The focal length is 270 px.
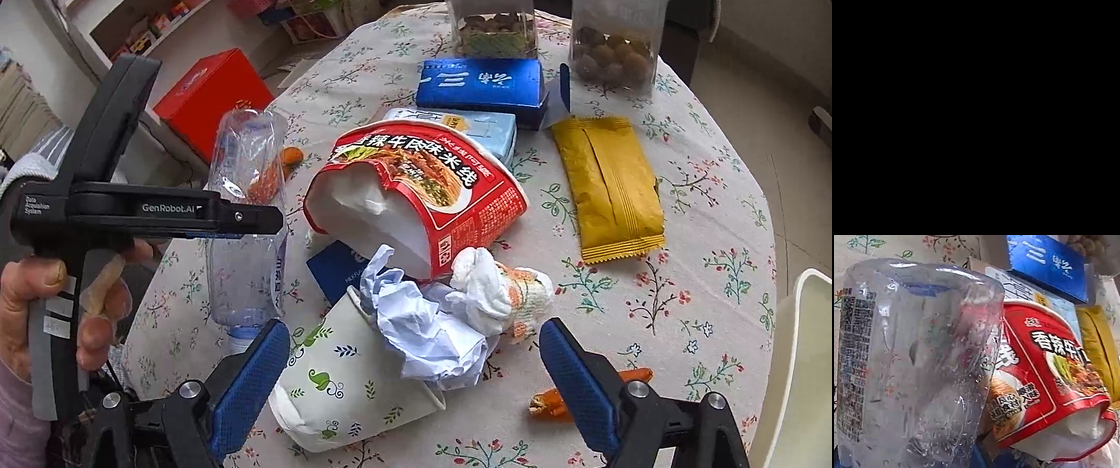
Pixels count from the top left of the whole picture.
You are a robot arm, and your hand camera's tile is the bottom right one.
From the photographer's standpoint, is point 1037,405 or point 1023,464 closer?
point 1037,405

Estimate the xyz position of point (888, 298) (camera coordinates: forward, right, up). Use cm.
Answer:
(8.1, -2.8, 1.7)

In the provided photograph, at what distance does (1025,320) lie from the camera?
16.8cm

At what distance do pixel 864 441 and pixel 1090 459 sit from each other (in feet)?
0.565

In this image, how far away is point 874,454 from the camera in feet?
0.276

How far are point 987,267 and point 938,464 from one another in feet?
0.496

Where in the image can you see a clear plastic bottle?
(911, 410)

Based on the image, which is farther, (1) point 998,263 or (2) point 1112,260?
(2) point 1112,260

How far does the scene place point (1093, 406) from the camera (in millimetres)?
137

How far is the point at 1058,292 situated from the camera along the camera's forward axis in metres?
0.238

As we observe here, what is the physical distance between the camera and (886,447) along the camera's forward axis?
8.5 centimetres

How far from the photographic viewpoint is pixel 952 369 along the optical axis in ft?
0.292

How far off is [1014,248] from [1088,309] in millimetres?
141

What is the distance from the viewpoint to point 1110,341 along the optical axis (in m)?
0.305

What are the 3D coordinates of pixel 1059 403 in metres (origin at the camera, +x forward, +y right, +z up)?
(0.131, 0.043, -0.025)

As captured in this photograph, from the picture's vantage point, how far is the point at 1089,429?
5.79 inches

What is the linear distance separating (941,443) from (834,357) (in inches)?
4.09

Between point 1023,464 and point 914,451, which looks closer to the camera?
point 914,451
